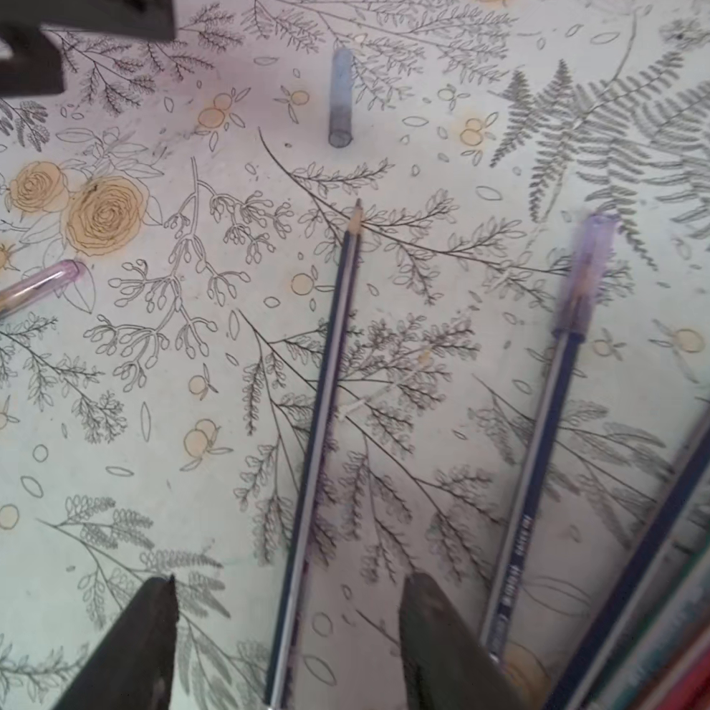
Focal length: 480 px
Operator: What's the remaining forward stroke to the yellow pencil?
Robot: 12.8 cm
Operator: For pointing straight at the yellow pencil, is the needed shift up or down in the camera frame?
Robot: Up
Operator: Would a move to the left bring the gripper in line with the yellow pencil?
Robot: Yes
